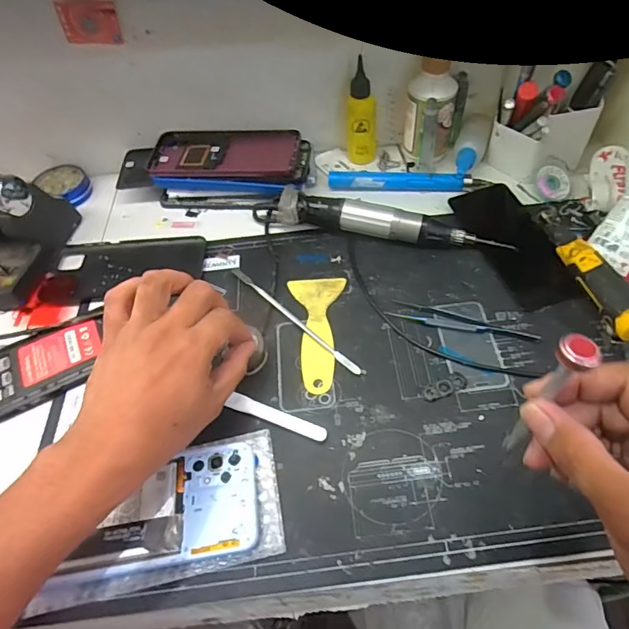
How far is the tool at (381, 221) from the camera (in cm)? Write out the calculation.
Opposite edges: (275, 209), (515, 247)
True size across the view ≈ 24.8 cm
Size in the image = √((515 − 275)² + (247 − 209)²) = 243 px
Focal length ≈ 470 px
Depth = focal length × true size ÷ size in the image = 470 × 24.8 ÷ 243 = 48.0 cm
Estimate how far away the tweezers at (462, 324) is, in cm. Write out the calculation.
Opposite edges: (400, 305), (541, 337)
True size across the view ≈ 12.9 cm
Size in the image = √((541 − 400)² + (337 − 305)²) = 145 px
Depth = focal length × true size ÷ size in the image = 470 × 12.9 ÷ 145 = 41.8 cm
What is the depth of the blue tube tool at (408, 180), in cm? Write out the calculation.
Opposite edges: (327, 180), (471, 182)
True size across the view ≈ 16.4 cm
Size in the image = √((471 − 327)² + (182 − 180)²) = 144 px
Depth = focal length × true size ÷ size in the image = 470 × 16.4 ÷ 144 = 53.5 cm
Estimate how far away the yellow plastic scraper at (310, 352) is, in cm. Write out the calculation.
Opposite edges: (314, 278), (320, 396)
True size across the view ≈ 10.7 cm
Size in the image = √((320 − 314)² + (396 − 278)²) = 118 px
Depth = focal length × true size ÷ size in the image = 470 × 10.7 ÷ 118 = 42.6 cm
